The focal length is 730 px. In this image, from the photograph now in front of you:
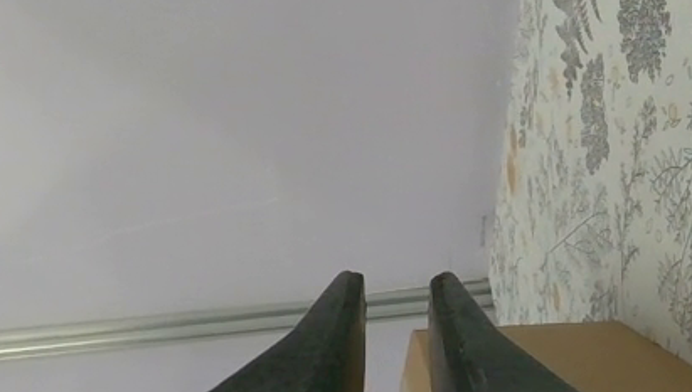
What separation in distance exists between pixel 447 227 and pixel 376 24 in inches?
12.36

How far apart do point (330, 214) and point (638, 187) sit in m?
0.50

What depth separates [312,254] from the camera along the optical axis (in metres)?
0.89

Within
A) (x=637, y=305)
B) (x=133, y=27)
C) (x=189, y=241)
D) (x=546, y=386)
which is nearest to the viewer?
(x=546, y=386)

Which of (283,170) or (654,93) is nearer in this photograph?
(654,93)

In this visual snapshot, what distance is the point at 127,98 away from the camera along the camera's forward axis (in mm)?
675

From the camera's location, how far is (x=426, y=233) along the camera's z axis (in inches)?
34.14

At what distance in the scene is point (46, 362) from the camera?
3.210 feet

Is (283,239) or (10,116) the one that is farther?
(283,239)

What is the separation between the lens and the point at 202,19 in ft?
2.01

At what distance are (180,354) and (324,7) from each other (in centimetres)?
54.5

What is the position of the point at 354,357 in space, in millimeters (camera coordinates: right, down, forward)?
(1, 24, 108)

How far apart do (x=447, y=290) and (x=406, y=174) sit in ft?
2.15

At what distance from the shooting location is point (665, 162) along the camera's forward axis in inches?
12.46

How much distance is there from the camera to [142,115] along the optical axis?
0.69 meters

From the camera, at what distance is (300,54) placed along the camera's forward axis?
2.128ft

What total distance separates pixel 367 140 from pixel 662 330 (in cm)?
43.8

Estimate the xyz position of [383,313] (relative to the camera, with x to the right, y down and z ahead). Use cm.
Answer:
(5.1, 15.6, 96.2)

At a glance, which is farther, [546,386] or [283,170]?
[283,170]

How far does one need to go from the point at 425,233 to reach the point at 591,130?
17.95 inches

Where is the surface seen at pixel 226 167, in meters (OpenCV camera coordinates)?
(-0.120, -0.029, 0.756)

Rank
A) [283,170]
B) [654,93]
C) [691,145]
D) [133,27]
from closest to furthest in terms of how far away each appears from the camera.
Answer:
[691,145]
[654,93]
[133,27]
[283,170]

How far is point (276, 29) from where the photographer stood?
626 millimetres
